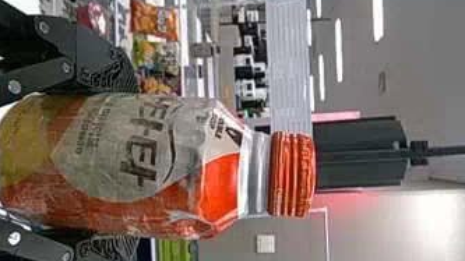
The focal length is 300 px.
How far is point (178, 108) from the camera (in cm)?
13.1
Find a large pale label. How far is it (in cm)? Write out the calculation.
Location: (122, 145)
Edge pixels: (56, 145), (238, 153)
Size in pixels = sqrt((238 - 56)^2 + (153 - 145)^2) = 182 px
Physical size: about 7.9 cm
Distance = focal length * physical size / size in pixels = 300 * 7.9 / 182 = 13.0 cm
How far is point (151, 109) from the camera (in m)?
0.132
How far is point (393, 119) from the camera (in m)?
1.495
